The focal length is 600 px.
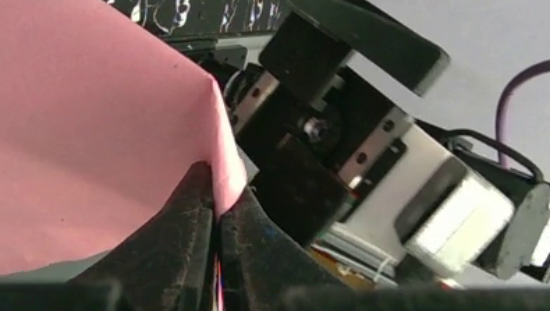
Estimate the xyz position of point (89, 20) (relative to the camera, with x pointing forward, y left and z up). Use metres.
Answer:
(0.153, 0.049, 0.036)

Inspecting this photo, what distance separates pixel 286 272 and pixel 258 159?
248 mm

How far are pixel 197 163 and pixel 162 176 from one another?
0.060 ft

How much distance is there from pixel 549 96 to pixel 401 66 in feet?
2.034

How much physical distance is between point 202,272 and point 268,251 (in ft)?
0.034

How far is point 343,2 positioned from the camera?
27.6 centimetres

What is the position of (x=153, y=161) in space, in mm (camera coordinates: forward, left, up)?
(151, 31, -1)

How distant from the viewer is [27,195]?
16.1 cm

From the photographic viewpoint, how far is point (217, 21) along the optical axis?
736mm

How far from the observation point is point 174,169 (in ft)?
0.492

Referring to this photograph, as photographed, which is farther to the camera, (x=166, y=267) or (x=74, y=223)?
(x=74, y=223)

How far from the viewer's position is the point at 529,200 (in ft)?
1.038

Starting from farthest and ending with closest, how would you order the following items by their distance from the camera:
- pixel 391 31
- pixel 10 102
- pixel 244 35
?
pixel 244 35
pixel 391 31
pixel 10 102

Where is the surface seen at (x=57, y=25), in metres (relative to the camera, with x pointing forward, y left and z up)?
(0.153, 0.058, 0.034)

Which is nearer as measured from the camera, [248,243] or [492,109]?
[248,243]

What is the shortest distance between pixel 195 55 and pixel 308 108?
1.377 feet

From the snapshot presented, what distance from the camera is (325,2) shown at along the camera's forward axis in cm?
27.4

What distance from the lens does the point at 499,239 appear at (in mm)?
304

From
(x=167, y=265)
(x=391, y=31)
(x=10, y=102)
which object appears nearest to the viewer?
(x=167, y=265)

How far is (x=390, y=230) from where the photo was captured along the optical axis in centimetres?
28.8

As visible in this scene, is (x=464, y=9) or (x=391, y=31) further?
(x=464, y=9)

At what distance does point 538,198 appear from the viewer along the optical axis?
0.323 m

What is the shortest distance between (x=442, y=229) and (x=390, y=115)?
6.4cm
